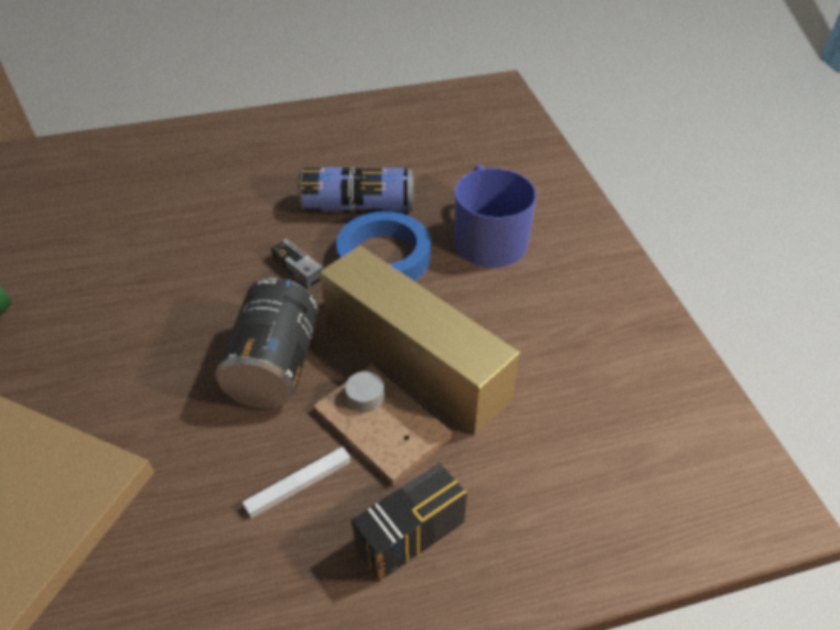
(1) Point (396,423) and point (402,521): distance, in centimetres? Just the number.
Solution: 12.8
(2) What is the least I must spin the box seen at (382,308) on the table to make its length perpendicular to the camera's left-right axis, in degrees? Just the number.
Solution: 46
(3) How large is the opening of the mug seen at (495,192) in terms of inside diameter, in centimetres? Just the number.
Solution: 8.7
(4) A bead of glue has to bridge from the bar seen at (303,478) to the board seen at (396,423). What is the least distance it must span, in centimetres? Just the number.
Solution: 0.9
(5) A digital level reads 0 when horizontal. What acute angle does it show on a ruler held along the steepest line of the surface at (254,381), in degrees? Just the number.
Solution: 90
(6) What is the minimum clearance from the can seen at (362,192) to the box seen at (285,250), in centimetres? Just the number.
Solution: 5.5
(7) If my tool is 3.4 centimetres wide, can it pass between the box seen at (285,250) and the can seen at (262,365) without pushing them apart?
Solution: yes
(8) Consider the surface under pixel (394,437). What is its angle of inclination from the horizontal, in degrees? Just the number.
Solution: 1
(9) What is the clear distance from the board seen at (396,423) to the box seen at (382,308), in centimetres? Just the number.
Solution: 1.2
